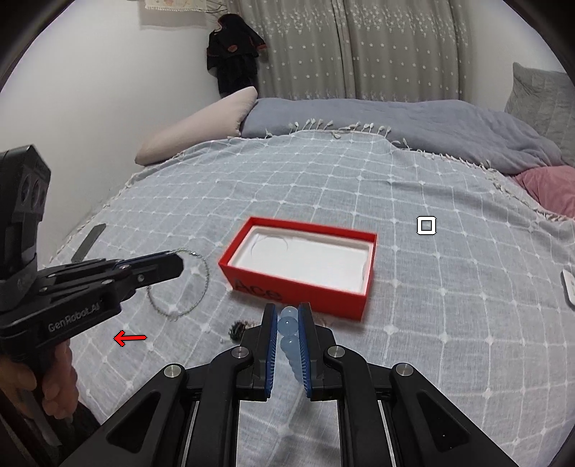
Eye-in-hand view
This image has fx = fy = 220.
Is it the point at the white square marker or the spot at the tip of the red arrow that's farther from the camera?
the point at the white square marker
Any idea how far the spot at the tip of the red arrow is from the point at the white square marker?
0.559 meters
